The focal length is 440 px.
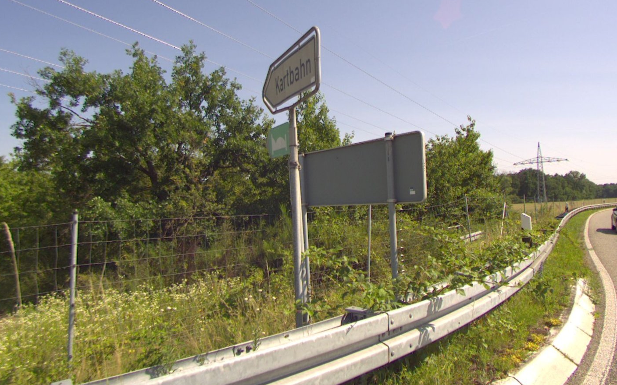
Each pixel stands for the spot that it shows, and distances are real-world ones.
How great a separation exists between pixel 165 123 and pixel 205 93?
3.21 m

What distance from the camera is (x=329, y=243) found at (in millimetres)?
10424

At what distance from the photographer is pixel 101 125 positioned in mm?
12651

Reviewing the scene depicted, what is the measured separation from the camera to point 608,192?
58.8 metres

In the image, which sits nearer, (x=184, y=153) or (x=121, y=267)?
(x=121, y=267)

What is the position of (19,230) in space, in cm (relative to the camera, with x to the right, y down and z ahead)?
(-943, 118, 1381)

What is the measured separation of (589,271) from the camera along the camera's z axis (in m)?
8.19

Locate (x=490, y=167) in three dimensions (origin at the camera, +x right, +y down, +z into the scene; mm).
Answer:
(10565, -1366, 25741)

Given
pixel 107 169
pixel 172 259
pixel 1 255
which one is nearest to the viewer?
pixel 172 259

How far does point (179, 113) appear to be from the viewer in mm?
13277

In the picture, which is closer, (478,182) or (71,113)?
(71,113)

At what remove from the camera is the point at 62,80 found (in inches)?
484

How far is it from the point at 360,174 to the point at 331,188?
1.89 feet

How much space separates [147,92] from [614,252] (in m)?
13.3

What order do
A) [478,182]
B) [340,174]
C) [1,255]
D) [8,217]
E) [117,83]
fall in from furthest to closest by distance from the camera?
1. [478,182]
2. [8,217]
3. [1,255]
4. [117,83]
5. [340,174]

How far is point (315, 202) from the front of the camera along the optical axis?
6321 millimetres

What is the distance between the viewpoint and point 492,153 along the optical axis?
24.6m

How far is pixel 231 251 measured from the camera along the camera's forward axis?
1093 centimetres

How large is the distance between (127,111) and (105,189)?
11.1 feet

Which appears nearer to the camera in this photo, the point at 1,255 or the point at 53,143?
the point at 53,143

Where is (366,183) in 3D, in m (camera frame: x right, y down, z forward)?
(0.72, -0.11, 5.48)

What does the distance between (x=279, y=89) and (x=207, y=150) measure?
423 inches

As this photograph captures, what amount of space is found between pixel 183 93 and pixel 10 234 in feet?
27.6
